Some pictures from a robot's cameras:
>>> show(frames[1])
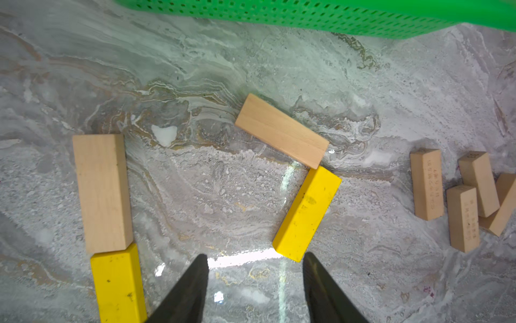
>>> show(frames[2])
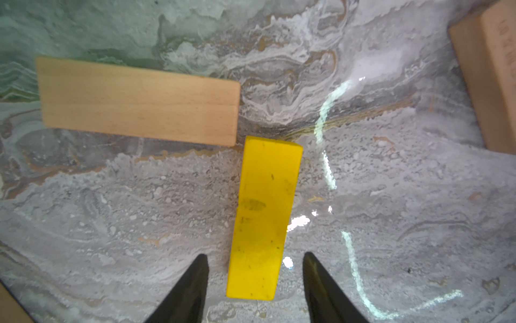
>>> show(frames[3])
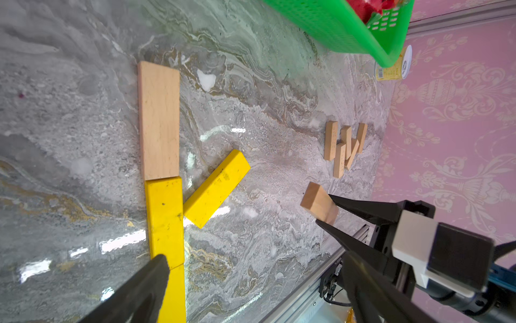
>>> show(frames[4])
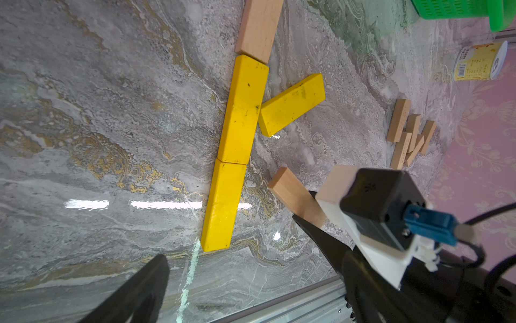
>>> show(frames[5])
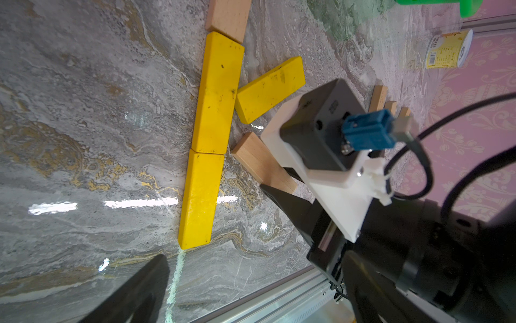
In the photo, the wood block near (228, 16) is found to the left of the gripper.
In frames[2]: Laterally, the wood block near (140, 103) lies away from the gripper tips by 5 centimetres to the left.
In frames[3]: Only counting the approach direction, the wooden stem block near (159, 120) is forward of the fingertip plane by 9 centimetres.
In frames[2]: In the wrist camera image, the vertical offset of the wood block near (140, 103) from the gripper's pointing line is 7 centimetres up.
